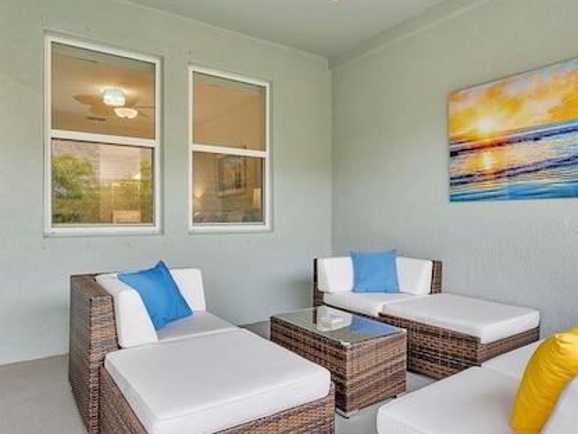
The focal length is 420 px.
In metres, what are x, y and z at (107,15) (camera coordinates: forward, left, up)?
(3.51, 1.49, 1.65)

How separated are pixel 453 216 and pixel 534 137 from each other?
869mm

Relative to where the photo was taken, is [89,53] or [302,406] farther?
[89,53]

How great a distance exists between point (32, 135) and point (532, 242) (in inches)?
150

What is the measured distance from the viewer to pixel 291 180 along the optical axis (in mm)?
4604

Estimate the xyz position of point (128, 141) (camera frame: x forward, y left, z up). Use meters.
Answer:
(3.65, 1.38, 0.65)

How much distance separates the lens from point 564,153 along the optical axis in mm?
2831

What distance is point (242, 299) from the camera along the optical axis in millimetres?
4227

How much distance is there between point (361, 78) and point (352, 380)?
10.7 ft

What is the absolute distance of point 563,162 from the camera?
2.84 meters

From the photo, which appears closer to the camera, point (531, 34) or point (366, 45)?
point (531, 34)

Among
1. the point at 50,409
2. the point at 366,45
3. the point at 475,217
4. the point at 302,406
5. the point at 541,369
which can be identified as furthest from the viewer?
the point at 366,45

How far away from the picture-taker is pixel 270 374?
170 cm

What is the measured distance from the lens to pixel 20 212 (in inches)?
125

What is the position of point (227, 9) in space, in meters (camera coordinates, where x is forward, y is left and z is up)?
(3.69, 0.53, 1.81)

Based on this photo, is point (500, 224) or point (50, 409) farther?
point (500, 224)

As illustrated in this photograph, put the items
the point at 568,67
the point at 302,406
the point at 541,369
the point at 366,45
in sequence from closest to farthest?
1. the point at 541,369
2. the point at 302,406
3. the point at 568,67
4. the point at 366,45

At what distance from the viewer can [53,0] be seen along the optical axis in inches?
130

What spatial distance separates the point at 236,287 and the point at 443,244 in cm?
200

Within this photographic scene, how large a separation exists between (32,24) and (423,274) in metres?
3.60

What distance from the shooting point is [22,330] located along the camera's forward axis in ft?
10.4

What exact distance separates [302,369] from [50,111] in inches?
113

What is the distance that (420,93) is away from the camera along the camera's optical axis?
3833 mm
